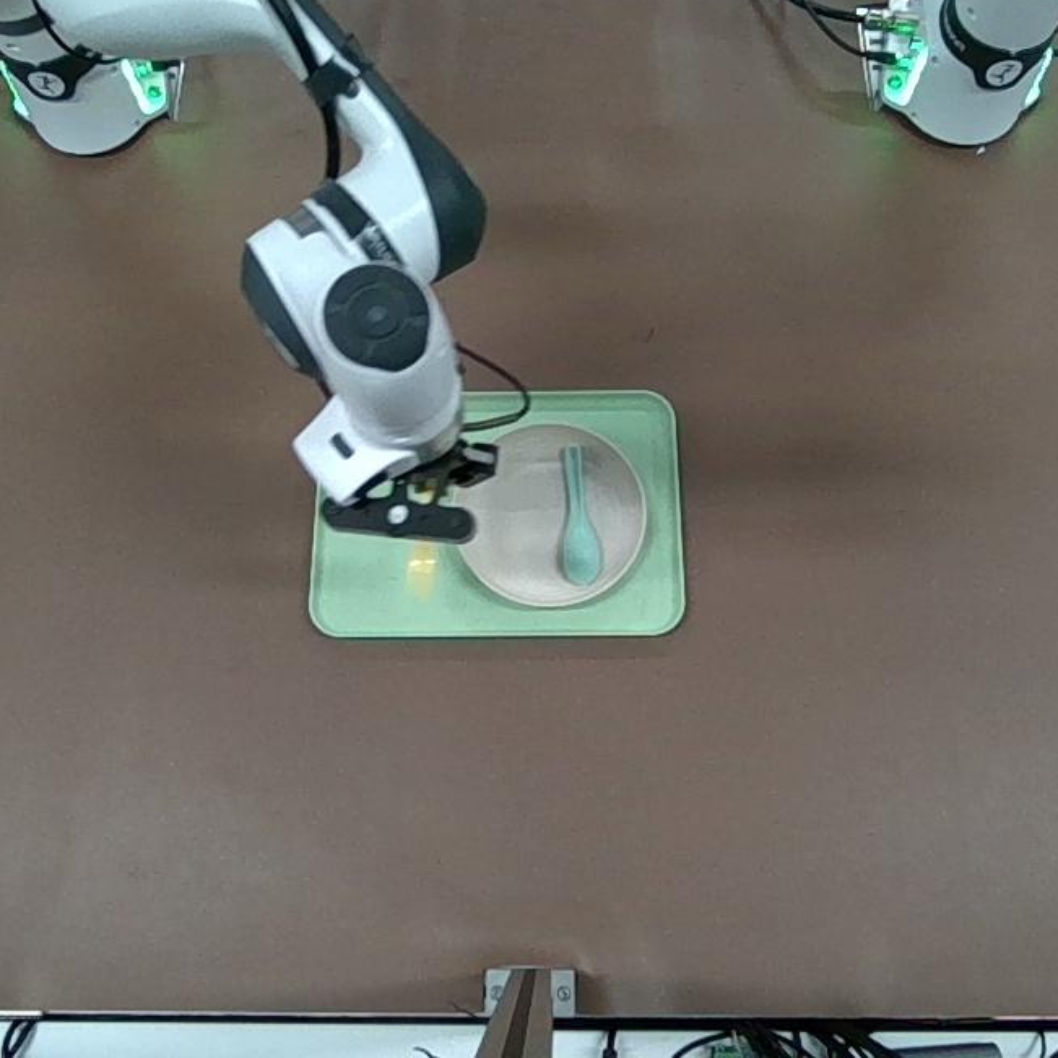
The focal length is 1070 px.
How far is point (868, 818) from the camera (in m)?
1.018
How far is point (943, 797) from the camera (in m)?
1.023
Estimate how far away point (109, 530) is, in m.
1.137
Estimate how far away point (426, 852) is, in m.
1.014
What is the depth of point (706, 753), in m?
1.042
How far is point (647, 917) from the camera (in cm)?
99.0
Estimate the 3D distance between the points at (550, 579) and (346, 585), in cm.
21.0
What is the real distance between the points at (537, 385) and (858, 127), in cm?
52.3
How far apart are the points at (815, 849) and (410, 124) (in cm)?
74.4
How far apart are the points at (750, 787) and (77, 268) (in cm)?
93.9
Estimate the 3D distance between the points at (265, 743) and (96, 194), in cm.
69.5
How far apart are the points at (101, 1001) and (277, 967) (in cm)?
15.8
